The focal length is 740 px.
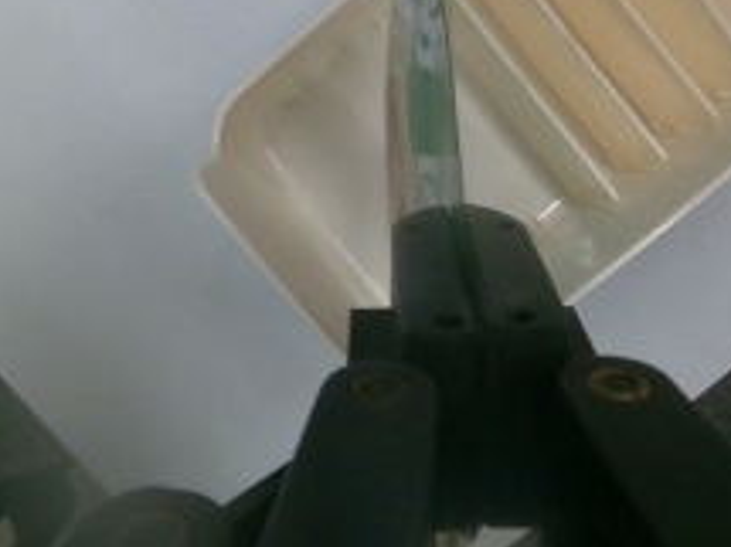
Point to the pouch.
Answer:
[426,35]

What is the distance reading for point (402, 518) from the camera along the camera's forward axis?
0.058 meters

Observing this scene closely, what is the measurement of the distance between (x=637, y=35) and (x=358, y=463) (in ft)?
0.955

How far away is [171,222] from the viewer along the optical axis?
1.174 feet

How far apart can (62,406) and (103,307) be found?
5.5 centimetres

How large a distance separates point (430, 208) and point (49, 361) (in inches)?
11.53

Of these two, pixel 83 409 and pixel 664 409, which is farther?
pixel 83 409

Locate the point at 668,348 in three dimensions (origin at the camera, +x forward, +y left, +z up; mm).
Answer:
(362, -149, -37)

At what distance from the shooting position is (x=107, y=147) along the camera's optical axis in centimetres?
35.2

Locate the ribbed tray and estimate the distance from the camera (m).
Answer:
[654,22], 0.303 m

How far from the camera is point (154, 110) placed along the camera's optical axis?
348 millimetres

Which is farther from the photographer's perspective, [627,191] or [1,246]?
[1,246]

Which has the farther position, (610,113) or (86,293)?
(86,293)

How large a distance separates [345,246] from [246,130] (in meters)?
0.071

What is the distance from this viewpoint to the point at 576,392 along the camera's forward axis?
7.3cm

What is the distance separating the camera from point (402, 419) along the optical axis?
0.231ft

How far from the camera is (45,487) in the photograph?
1.902 feet

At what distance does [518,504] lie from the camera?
8.5 centimetres

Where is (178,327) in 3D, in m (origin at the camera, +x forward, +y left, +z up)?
(0.368, 0.091, -0.026)
